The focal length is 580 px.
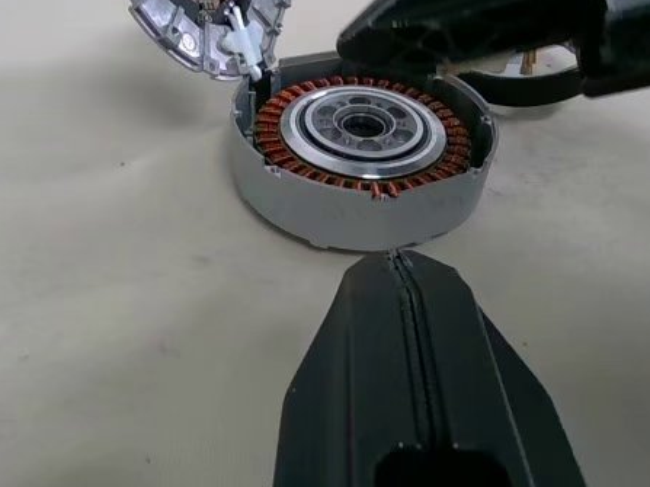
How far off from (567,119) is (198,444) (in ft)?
0.685

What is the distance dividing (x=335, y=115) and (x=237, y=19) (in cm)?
5.1

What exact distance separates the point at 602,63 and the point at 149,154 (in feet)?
0.518

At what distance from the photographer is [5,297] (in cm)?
16.5

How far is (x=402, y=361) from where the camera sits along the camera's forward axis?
0.217 feet

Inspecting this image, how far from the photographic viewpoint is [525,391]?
6.6cm

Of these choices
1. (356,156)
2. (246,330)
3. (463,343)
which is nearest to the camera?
(463,343)

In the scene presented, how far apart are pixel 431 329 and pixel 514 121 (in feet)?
0.672

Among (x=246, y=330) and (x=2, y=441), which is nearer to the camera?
(x=2, y=441)

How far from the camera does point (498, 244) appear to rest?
19.6 centimetres

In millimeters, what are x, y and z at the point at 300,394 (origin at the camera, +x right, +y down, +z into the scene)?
(-3, 18, 70)

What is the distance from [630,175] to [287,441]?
21.2cm

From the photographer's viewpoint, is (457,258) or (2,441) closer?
(2,441)

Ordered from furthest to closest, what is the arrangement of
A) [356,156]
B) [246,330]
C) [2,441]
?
[356,156] > [246,330] > [2,441]

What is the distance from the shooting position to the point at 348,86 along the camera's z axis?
0.222 m

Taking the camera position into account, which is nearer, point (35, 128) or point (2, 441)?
point (2, 441)

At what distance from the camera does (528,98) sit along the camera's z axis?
0.822 ft

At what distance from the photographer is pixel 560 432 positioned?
6.3cm

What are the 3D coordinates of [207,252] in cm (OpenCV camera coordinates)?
(-3.7, 0.3, 18.4)

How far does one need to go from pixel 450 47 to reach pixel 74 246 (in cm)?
13.1

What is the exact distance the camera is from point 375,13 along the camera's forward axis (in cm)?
17.2

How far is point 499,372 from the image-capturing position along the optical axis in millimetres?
67

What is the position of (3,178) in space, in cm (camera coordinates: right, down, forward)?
(-11.2, -2.3, 20.1)
